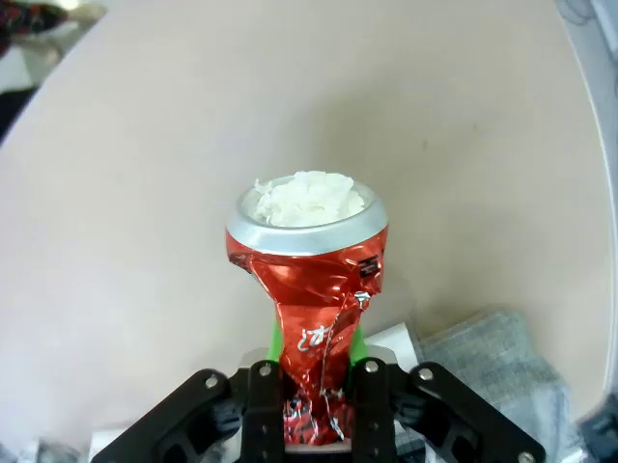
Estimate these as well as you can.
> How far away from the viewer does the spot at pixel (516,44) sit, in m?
0.158 m
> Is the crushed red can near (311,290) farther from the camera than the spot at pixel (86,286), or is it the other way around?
the spot at pixel (86,286)
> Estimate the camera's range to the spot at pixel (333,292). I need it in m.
0.101 m
